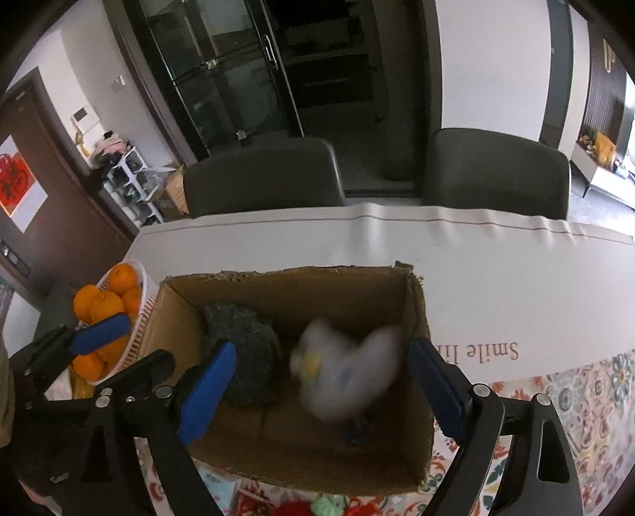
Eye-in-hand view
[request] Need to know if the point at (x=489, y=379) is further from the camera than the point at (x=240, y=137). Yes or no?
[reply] no
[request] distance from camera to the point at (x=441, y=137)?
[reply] The distance from the camera to the point at (x=441, y=137) comes out to 354 mm.
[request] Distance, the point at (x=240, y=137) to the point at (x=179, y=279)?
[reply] The point at (x=179, y=279) lies at a distance from the point at (x=240, y=137) of about 1376 mm.
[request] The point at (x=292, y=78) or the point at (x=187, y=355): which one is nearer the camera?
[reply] The nearer to the camera, of the point at (x=292, y=78) and the point at (x=187, y=355), is the point at (x=187, y=355).
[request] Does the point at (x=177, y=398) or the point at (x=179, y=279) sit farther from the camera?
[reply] In this photo, of the point at (x=177, y=398) and the point at (x=179, y=279), the more distant one is the point at (x=179, y=279).
